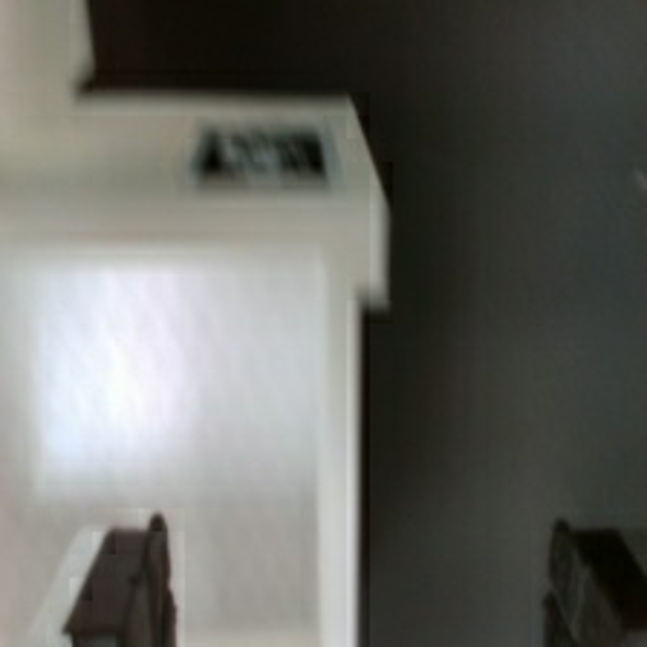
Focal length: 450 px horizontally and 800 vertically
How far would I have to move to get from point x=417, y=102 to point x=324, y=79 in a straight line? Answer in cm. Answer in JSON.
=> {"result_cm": 2.2}
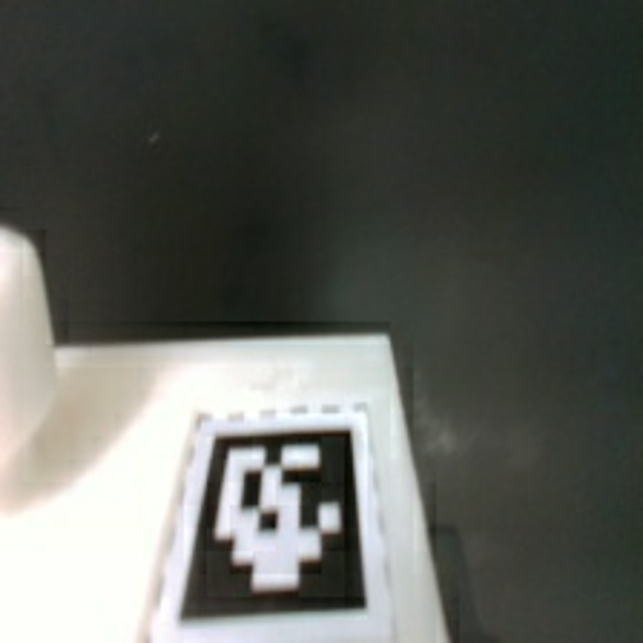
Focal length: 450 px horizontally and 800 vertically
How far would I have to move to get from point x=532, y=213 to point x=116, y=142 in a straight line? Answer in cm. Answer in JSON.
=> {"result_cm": 12.1}
